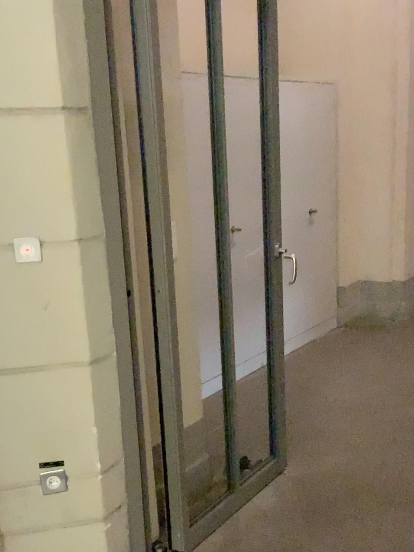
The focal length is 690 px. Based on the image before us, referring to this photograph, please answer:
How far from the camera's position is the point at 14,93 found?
208 cm

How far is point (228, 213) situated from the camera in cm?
327

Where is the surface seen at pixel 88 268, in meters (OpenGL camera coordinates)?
(-0.38, 0.02, -2.24)

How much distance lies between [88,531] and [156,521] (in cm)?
26

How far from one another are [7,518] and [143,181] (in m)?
1.22

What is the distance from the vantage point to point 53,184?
7.04 ft

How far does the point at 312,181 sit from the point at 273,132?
2.15 metres

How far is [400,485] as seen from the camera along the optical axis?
2.96 metres

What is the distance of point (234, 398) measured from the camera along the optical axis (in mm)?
2836

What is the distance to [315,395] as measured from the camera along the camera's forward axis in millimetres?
4074

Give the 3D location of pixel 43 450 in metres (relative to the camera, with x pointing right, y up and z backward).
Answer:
(-0.55, -0.58, -2.29)

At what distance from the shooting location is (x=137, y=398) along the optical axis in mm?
2438

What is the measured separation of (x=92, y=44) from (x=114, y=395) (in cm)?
113

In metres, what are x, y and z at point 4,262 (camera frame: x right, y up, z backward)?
(-0.63, 0.04, -2.16)

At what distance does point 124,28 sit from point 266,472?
197 centimetres

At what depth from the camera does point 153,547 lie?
8.19ft

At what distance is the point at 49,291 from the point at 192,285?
2.58ft

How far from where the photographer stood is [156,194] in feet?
7.56
